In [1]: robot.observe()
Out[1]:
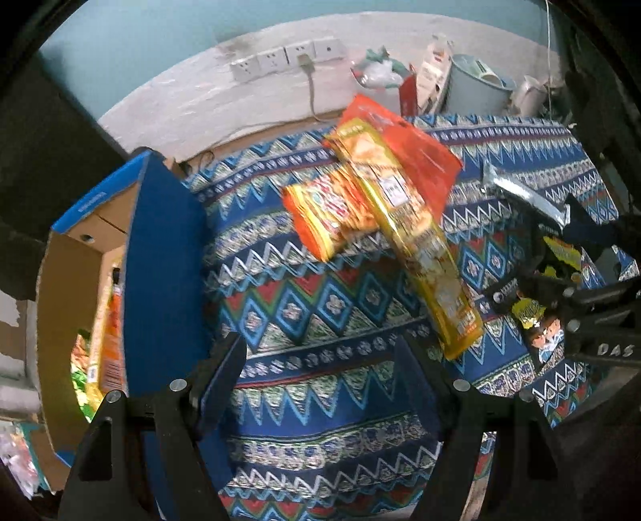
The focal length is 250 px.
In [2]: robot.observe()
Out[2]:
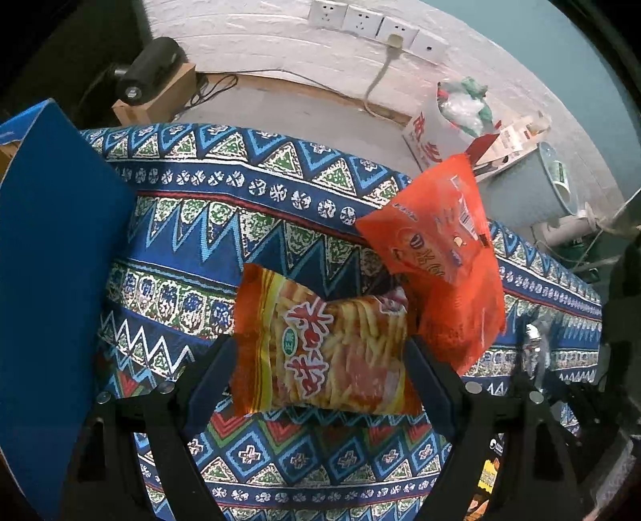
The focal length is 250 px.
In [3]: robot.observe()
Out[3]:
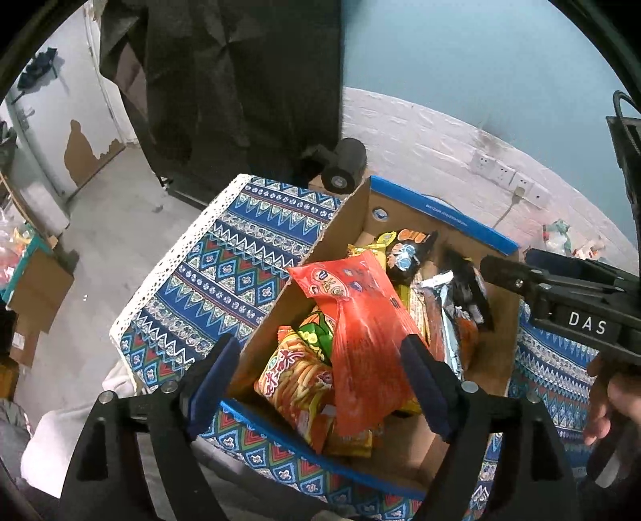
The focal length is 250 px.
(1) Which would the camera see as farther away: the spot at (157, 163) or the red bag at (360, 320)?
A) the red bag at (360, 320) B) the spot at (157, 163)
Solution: B)
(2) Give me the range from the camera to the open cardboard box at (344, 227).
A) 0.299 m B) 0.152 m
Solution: A)
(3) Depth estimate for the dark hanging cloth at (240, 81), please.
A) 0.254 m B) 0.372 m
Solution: B)
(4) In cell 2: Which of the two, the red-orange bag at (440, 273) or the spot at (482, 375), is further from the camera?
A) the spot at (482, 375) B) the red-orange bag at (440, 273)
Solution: A)
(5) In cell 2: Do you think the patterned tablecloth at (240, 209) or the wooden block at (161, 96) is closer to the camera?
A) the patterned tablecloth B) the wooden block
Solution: A)
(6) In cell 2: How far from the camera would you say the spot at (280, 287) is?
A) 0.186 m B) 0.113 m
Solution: B)
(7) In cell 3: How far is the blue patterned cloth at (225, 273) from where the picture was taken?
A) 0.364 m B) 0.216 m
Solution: A)
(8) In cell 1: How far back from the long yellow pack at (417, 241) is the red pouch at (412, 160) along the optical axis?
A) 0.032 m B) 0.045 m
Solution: A)
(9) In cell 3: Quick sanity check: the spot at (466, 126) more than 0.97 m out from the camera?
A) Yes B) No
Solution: B)
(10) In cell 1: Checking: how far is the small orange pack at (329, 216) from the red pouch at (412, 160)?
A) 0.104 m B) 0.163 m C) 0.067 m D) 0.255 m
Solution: A)
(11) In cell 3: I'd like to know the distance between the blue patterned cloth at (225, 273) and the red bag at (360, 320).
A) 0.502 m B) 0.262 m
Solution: B)
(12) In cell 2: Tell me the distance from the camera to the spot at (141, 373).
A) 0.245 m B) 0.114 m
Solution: B)
